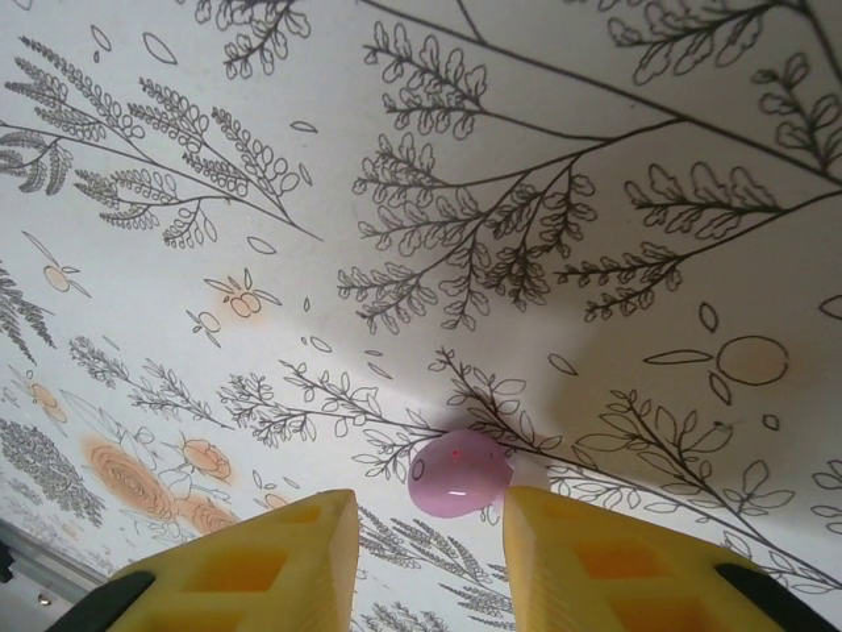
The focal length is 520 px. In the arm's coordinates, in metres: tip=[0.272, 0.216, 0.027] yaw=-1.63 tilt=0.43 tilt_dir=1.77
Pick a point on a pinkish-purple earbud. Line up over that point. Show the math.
Pinkish-purple earbud: pixel (461, 473)
Spot straight below the gripper: (444, 484)
Offset right in the picture: about 0.003 m
Offset up in the picture: about 0.003 m
Picture right, in the arm's axes = (cos(yaw), sin(yaw)) = (cos(-1.63), sin(-1.63)) = (-0.059, -0.998)
Picture up, in the arm's axes = (-sin(yaw), cos(yaw)) = (0.998, -0.059)
Move = offset right * picture right + offset up * picture up = 0.003 * (-0.059, -0.998) + 0.003 * (0.998, -0.059) = (0.003, -0.003) m
New position = tip + move = (0.272, 0.216) + (0.003, -0.003) = (0.275, 0.213) m
Length of the move = sqrt(0.003^2 + (-0.003)^2) = 0.004 m
Lined up before the move (within 0.02 m)? 0.004 < 0.02, so yes
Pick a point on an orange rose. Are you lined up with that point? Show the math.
Orange rose: pixel (124, 474)
Spot straight below the gripper: (444, 484)
Offset right in the picture: about -0.131 m
Offset up in the picture: about -0.066 m
Picture right, in the arm's axes = (cos(yaw), sin(yaw)) = (cos(-1.63), sin(-1.63)) = (-0.059, -0.998)
Picture up, in the arm's axes = (-sin(yaw), cos(yaw)) = (0.998, -0.059)
Move = offset right * picture right + offset up * picture up = -0.131 * (-0.059, -0.998) + (-0.066) * (0.998, -0.059) = (-0.058, 0.135) m
New position = tip + move = (0.272, 0.216) + (-0.058, 0.135) = (0.214, 0.351) m
Length of the move = sqrt((-0.058)^2 + 0.135^2) = 0.147 m
Lined up (within 0.02 m)? 0.147 >= 0.02, so no
